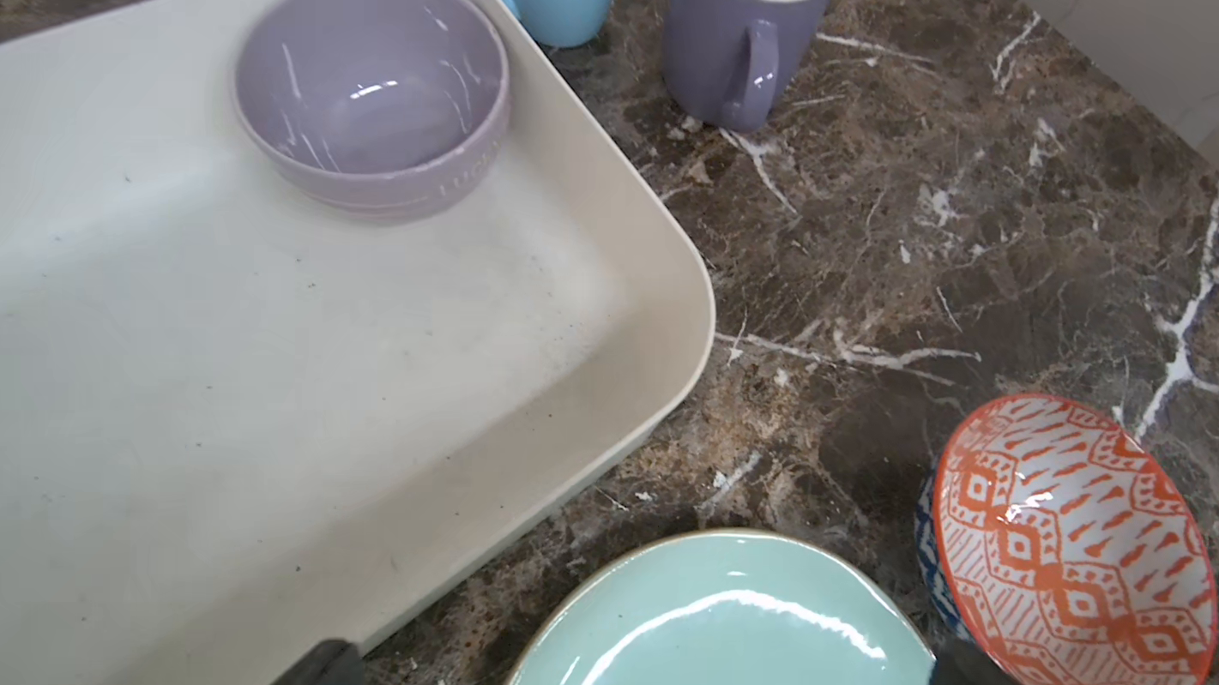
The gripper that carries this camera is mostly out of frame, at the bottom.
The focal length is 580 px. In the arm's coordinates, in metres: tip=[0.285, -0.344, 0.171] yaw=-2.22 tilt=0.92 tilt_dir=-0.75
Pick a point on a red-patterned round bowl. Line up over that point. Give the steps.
Red-patterned round bowl: pixel (1077, 563)
Spot straight below the gripper: (590, 661)
Error right in the image ≈ 0.223 m
Error up in the image ≈ 0.034 m
Image right, in the arm's axes = (cos(yaw), sin(yaw)) = (cos(-2.22), sin(-2.22)) = (-0.605, -0.797)
Image up, in the arm's axes = (-sin(yaw), cos(yaw)) = (0.797, -0.605)
Move = error right × image right + error up × image up = 0.223 × (-0.605, -0.797) + 0.034 × (0.797, -0.605) = (-0.108, -0.198) m
Goal = tip + move = (0.285, -0.344) + (-0.108, -0.198) = (0.177, -0.542) m
Length of the move = √((-0.108)² + (-0.198)²) = 0.226 m
Lined up before the move (within 0.02 m)? 0.226 ≥ 0.02, so no
